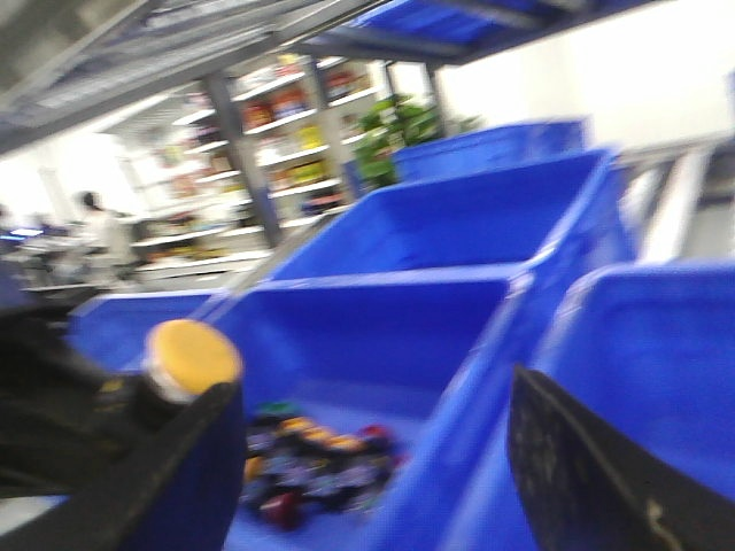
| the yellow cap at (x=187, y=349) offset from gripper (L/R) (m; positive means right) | -0.075 |
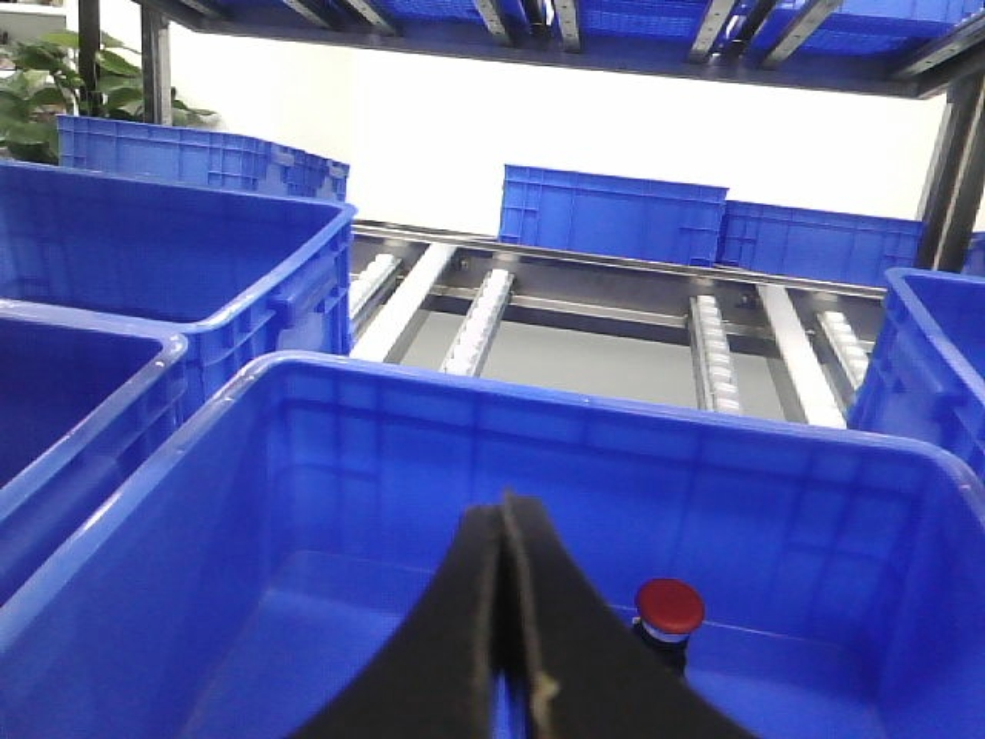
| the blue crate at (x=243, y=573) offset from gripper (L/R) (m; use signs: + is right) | -0.161 |
